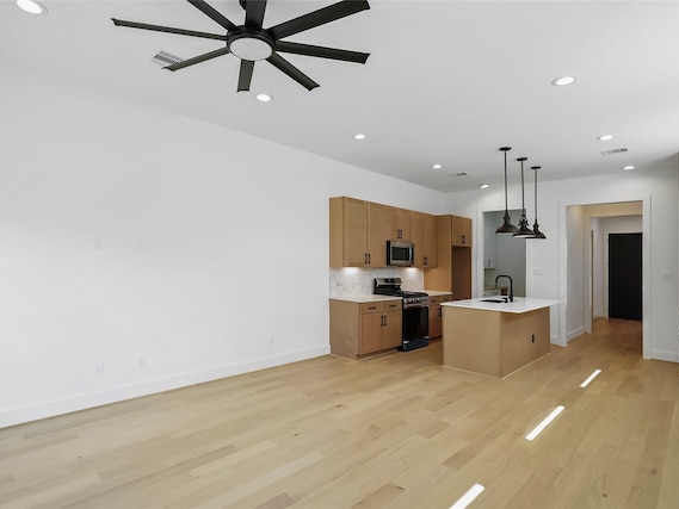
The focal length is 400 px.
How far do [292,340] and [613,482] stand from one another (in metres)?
3.61

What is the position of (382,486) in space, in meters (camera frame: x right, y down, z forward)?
(0.26, 1.42, 2.46)

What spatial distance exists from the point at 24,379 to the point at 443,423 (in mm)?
3462

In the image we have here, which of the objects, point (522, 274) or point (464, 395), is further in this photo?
point (522, 274)

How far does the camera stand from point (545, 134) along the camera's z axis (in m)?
4.65

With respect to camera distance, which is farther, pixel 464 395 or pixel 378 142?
pixel 378 142

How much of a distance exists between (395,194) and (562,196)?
281cm

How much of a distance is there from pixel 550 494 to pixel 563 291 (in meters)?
5.29

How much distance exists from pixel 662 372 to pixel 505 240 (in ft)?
16.9

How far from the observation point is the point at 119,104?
12.2 ft

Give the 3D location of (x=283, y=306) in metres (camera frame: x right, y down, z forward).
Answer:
(-0.74, 0.69, 5.22)

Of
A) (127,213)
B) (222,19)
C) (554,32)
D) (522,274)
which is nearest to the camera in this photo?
(222,19)

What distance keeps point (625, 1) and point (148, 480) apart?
398cm

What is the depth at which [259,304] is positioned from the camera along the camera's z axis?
194 inches

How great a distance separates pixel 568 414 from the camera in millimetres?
3733

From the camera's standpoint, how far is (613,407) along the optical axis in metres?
3.95

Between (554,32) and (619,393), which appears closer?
(554,32)

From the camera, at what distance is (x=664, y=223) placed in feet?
20.0

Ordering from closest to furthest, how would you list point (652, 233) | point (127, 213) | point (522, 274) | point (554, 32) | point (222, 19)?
point (222, 19)
point (554, 32)
point (127, 213)
point (652, 233)
point (522, 274)

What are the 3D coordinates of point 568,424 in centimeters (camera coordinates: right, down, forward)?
(193, 144, 349)

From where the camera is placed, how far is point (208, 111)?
4066 mm

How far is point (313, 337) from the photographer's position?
18.5ft

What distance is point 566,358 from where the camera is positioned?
594 centimetres
